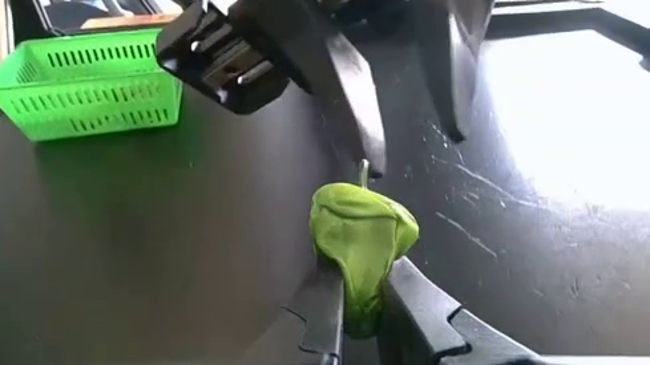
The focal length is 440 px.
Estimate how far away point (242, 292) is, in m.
0.26
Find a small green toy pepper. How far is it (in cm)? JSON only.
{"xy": [362, 231], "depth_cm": 10.0}
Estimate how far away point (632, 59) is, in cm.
50.4
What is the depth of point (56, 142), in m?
0.41
